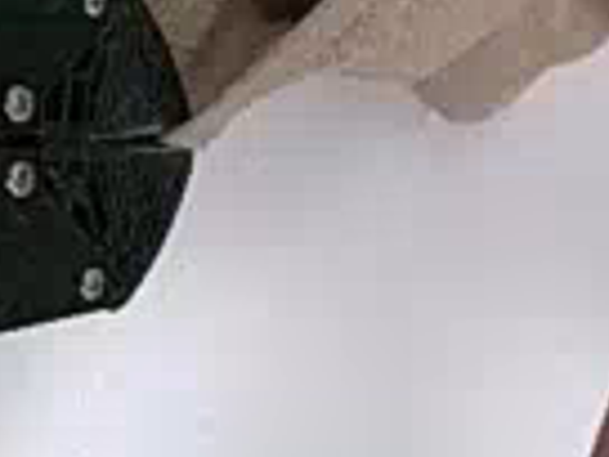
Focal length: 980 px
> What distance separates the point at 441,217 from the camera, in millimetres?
417
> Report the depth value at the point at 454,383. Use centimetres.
46.3
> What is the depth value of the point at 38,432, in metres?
0.317
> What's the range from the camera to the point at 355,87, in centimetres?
35.8
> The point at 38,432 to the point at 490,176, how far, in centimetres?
21.3
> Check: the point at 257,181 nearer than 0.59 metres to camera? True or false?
True.
